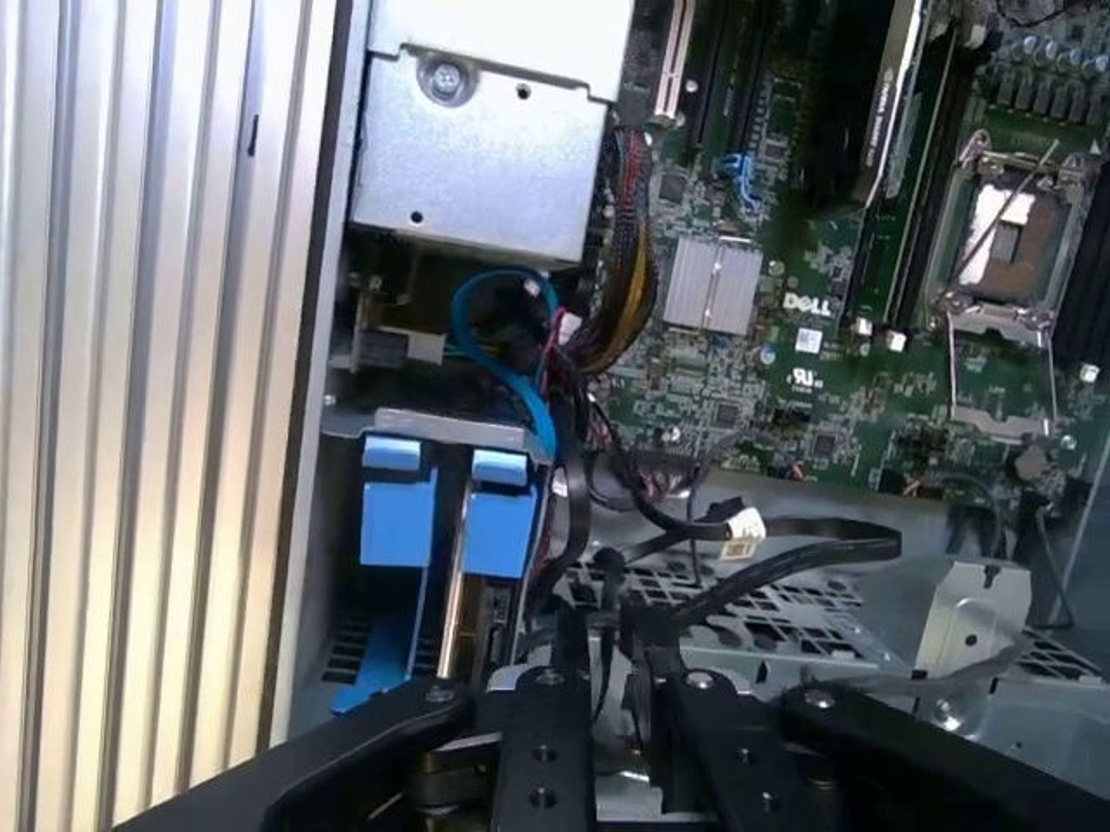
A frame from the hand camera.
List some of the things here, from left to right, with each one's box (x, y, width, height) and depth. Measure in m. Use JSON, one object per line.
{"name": "silver metal power supply", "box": [350, 0, 283, 263], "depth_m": 0.179}
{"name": "blue cable", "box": [451, 267, 107, 192], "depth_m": 0.253}
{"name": "black cable", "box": [529, 404, 62, 206], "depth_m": 0.253}
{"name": "black cable", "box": [586, 452, 51, 61], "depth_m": 0.354}
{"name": "green motherboard", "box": [598, 12, 512, 491], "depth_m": 0.356}
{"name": "black cable", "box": [621, 496, 125, 69], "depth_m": 0.332}
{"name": "blue cable", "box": [713, 153, 47, 57], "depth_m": 0.318}
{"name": "metal CPU socket", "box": [926, 132, 163, 178], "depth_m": 0.348}

